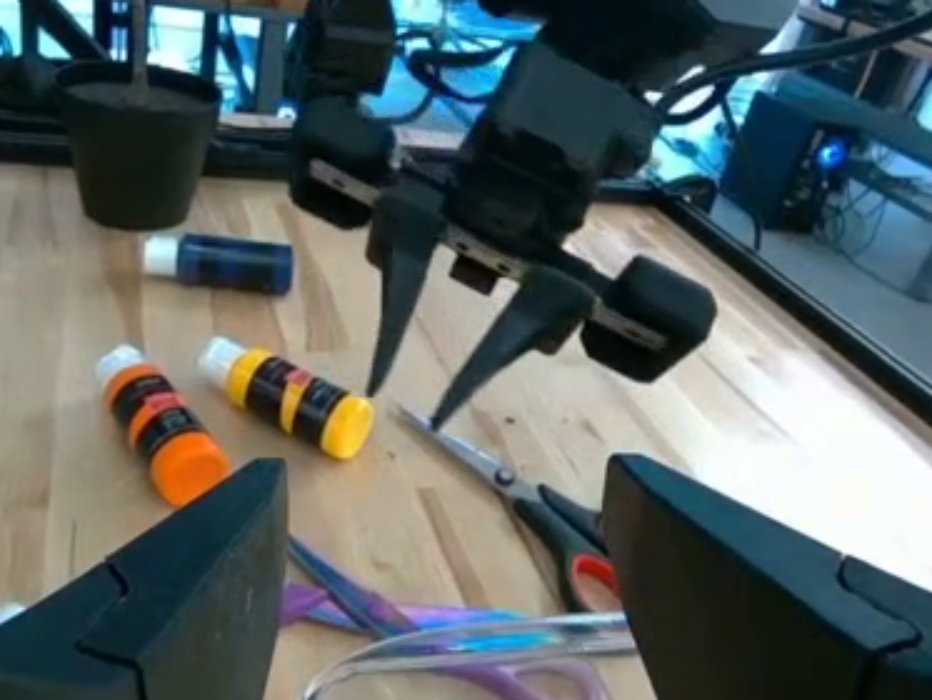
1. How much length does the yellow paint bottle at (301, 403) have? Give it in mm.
100
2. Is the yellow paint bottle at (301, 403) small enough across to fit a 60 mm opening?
Yes.
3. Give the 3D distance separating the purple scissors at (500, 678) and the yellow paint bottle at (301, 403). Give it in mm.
170
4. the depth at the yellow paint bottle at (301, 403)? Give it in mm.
426
